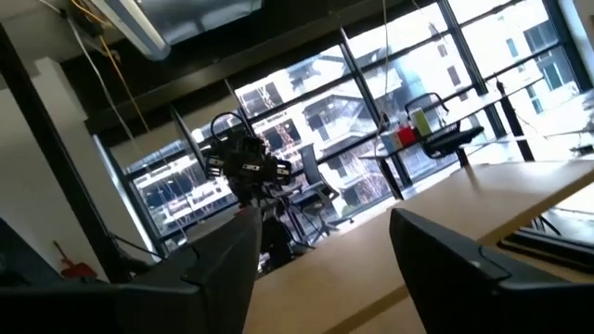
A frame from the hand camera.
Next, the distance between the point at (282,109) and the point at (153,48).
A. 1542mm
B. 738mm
A
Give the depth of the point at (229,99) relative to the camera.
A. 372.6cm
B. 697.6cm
A
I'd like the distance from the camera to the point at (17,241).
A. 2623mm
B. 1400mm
A
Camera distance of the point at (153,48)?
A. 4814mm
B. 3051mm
B
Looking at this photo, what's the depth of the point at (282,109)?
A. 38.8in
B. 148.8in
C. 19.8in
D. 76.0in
B
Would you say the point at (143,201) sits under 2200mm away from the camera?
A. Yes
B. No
B
